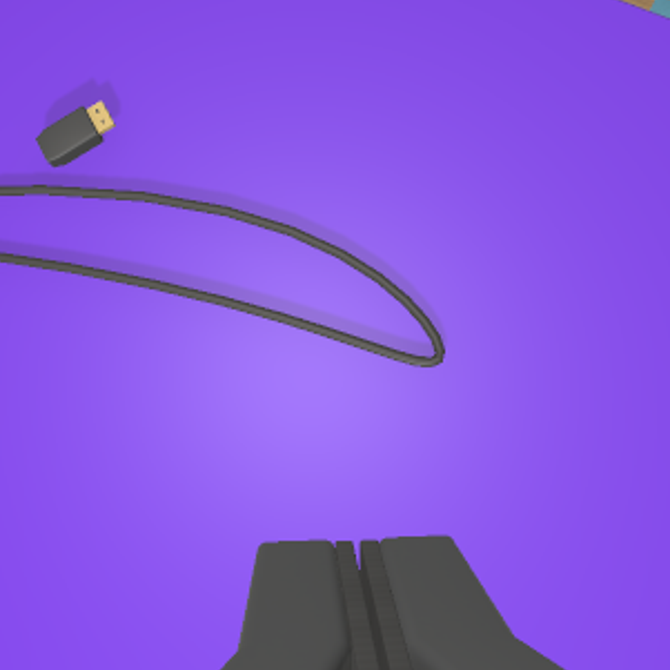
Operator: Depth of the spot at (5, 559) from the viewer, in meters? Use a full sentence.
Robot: The camera sees the spot at (5, 559) at a depth of 0.378 meters.
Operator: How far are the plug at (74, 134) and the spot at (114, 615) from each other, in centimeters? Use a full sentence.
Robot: As the crow flies, the plug at (74, 134) to the spot at (114, 615) is 23.7 centimeters.
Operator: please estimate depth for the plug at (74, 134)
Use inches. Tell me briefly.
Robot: The depth of the plug at (74, 134) is 15.8 inches.
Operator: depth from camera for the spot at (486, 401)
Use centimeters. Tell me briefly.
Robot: The spot at (486, 401) sits 36.8 centimeters from the camera.
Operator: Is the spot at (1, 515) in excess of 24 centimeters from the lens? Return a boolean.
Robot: True
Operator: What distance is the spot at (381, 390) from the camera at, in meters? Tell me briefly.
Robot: The spot at (381, 390) is at a depth of 0.374 meters.
